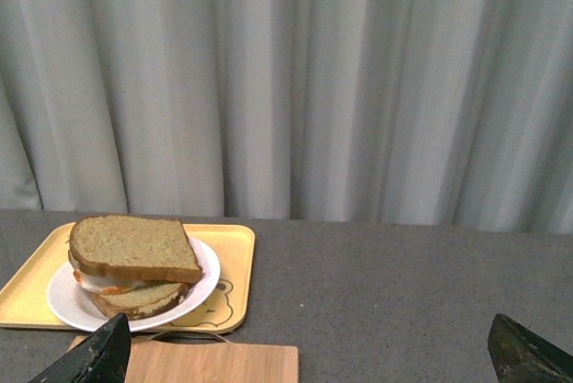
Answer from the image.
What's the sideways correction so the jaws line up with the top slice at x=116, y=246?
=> 17.8 cm left.
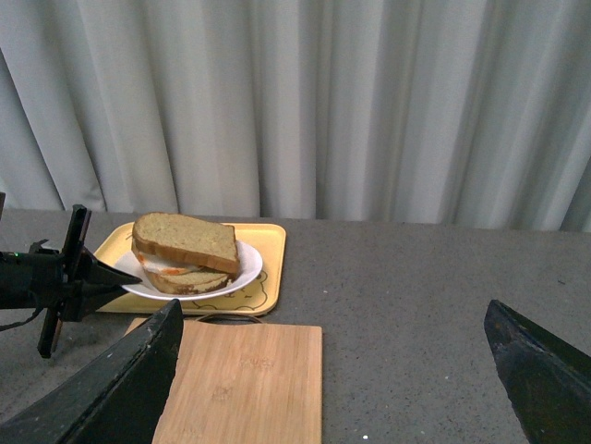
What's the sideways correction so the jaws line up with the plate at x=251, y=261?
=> 7.4 cm left.
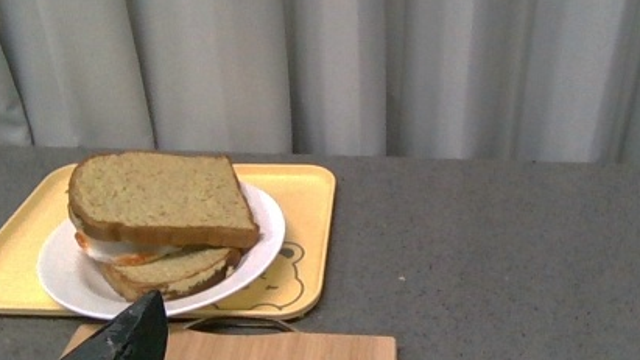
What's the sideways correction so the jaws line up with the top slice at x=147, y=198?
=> 17.7 cm left.
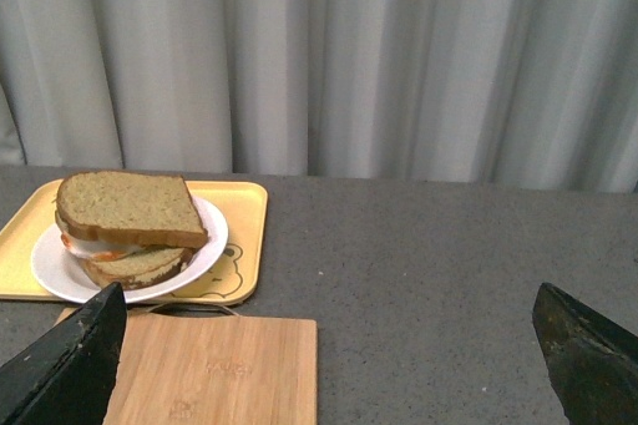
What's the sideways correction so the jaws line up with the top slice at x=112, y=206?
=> 17.5 cm left.
